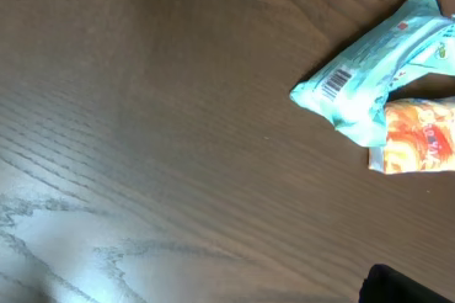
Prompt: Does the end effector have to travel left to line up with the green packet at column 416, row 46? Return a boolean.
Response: false

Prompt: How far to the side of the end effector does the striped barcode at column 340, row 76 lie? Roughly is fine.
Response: right by 12 cm

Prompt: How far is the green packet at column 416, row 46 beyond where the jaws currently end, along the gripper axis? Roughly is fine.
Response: ~19 cm

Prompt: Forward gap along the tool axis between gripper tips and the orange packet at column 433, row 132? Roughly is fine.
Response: ~19 cm

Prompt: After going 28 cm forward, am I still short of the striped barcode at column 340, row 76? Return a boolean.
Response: false

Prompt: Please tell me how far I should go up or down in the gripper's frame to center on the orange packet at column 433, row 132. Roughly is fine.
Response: down by 5 cm

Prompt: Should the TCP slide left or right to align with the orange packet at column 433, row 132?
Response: right

